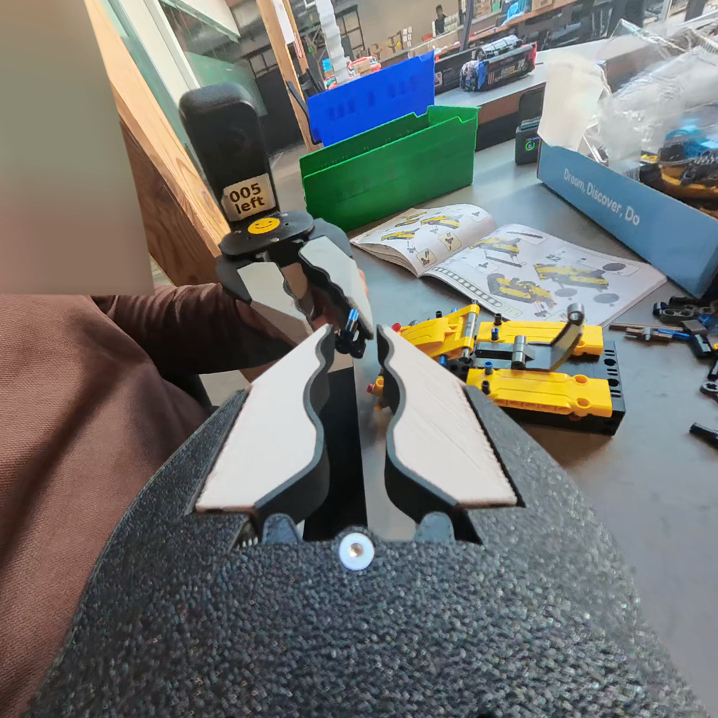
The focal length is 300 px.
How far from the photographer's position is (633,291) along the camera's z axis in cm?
24.5

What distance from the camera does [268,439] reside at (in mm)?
77

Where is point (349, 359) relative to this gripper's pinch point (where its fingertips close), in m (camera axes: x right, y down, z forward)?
(-0.009, 0.015, 0.148)

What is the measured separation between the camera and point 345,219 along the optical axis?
515 millimetres

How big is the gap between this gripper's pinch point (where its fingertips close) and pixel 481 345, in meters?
0.104

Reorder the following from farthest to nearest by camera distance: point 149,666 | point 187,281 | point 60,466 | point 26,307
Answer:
point 187,281
point 26,307
point 60,466
point 149,666

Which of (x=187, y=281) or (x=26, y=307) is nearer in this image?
(x=26, y=307)

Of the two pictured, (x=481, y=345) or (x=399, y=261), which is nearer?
(x=481, y=345)

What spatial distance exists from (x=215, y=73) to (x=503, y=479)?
701.1 cm

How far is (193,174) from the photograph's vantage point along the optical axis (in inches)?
31.35

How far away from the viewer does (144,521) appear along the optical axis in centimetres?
5.9

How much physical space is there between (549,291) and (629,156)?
0.503 feet

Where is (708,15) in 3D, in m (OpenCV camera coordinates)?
(0.535, -0.526, 0.461)

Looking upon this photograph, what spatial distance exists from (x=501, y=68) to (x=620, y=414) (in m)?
0.881

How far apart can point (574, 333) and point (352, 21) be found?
7195 mm

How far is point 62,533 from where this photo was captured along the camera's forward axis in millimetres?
149

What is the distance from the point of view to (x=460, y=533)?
0.063m

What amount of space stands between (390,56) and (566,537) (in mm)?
6979

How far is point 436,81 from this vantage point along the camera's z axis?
926 mm

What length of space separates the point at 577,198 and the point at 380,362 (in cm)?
37.9

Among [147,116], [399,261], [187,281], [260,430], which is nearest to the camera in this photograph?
[260,430]

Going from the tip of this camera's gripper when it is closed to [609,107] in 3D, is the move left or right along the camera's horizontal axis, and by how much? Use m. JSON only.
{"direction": "right", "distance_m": 0.230}

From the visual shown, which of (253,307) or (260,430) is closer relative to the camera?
(260,430)

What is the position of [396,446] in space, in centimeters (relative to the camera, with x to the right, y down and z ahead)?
(0.9, 2.2, 7.6)

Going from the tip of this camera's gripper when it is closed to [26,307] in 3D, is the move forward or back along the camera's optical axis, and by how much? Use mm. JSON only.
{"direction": "forward", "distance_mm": 37}

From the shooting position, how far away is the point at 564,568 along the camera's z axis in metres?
0.053

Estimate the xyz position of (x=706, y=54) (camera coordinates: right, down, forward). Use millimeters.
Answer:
(259, -227, 224)
